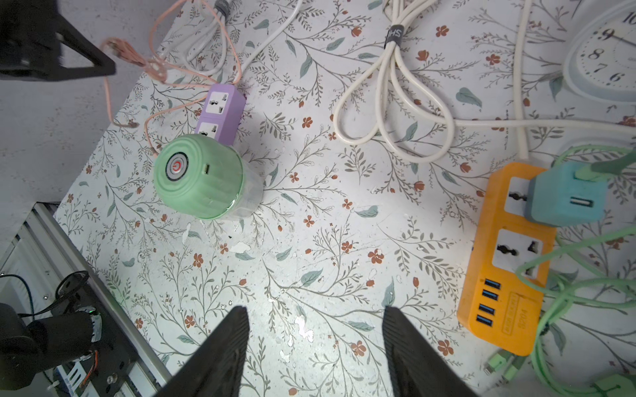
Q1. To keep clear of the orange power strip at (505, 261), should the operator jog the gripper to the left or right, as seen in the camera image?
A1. left

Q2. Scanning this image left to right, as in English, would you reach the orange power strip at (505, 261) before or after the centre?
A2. after

